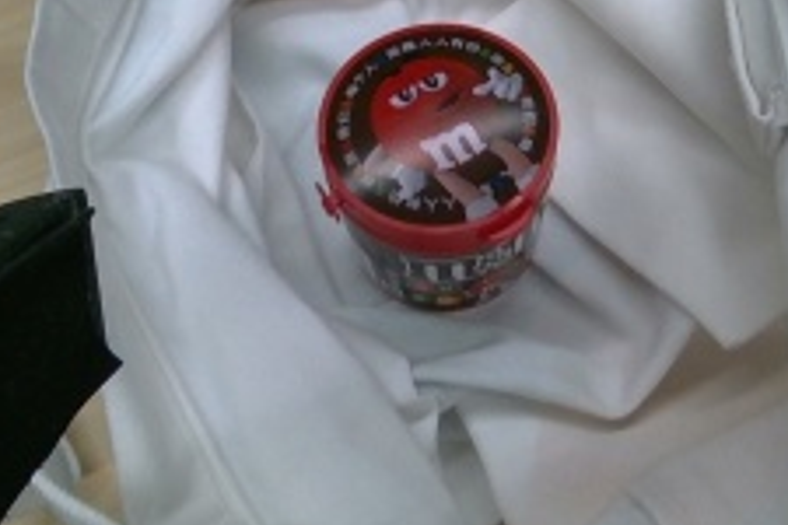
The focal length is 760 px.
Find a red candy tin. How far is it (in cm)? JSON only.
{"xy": [439, 124], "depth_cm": 19.8}
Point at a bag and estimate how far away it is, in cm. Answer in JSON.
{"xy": [593, 456], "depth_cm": 22.5}
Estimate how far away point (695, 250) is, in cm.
24.7
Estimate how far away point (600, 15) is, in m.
0.26
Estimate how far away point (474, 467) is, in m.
0.23
